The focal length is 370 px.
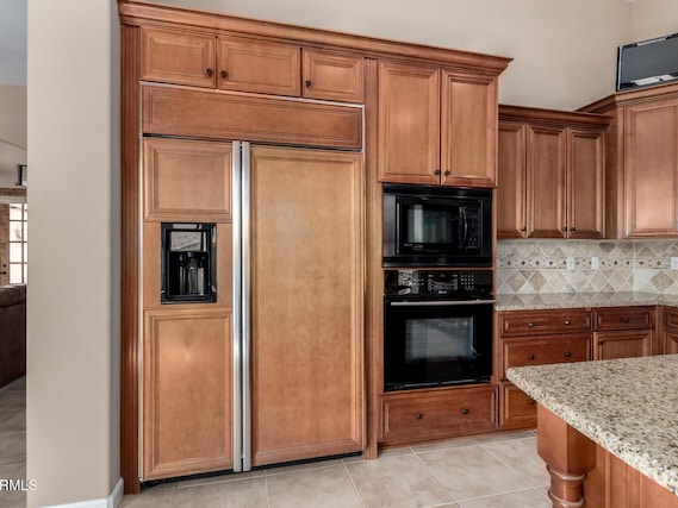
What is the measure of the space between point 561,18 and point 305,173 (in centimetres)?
309

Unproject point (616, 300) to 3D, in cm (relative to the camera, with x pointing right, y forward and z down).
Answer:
(208, 284, 35)

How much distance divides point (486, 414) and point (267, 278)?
1726 mm

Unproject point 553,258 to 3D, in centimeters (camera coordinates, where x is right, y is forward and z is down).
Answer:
(187, 329, 4)

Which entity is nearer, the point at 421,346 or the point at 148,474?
the point at 148,474

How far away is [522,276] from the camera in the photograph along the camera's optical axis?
3207 millimetres

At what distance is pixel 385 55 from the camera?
2296mm

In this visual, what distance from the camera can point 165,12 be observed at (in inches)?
76.5

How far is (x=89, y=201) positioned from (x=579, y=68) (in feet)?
13.5

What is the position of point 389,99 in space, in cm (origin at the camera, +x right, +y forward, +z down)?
(31, 231, -96)

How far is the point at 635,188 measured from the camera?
2965 mm

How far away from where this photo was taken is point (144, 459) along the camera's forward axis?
195 centimetres

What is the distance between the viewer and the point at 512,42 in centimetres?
332

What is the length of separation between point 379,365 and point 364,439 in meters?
0.44

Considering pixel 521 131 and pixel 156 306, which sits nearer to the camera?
pixel 156 306

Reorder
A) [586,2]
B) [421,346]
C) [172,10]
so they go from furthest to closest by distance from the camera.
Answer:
[586,2] > [421,346] > [172,10]

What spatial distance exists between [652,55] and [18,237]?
26.4ft

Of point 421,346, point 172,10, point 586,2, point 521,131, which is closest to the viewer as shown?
point 172,10

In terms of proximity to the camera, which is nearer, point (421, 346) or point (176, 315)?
point (176, 315)

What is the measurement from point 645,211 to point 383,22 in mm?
2530

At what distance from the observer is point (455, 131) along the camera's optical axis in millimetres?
2445

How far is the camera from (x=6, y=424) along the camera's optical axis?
2747mm

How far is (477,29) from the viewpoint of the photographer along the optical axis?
3.22 meters
